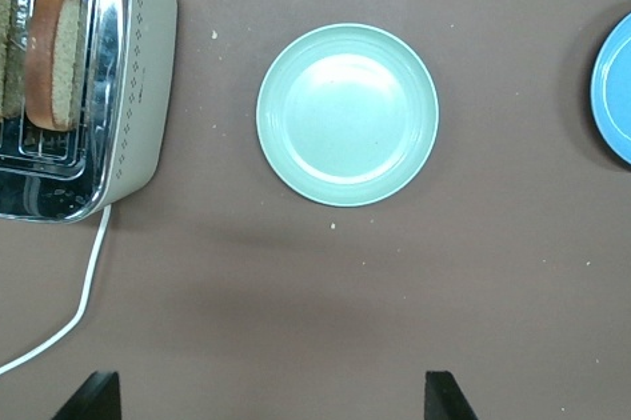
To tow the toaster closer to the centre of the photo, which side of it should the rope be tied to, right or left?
right
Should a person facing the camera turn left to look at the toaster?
no
